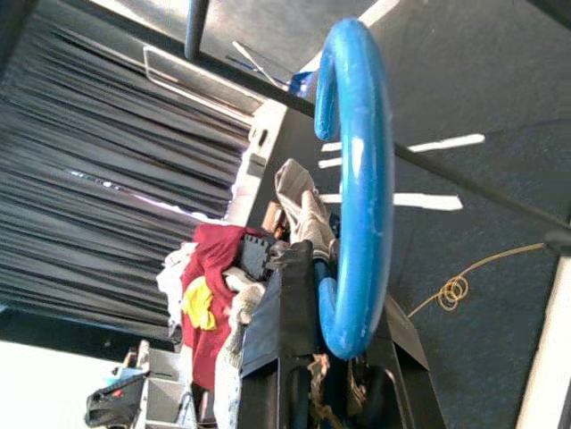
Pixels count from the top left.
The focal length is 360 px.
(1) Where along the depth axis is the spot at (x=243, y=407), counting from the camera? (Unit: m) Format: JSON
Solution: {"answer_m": 0.061}
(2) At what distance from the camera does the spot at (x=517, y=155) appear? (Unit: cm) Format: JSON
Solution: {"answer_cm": 87.5}
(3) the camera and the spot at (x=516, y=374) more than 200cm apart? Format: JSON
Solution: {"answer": false}
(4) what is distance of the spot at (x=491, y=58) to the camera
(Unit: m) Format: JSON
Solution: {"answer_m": 1.051}
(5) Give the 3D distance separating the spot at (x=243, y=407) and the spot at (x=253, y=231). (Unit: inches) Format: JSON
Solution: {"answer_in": 53.2}
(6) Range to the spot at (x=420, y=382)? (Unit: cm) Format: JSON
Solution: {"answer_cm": 6.7}
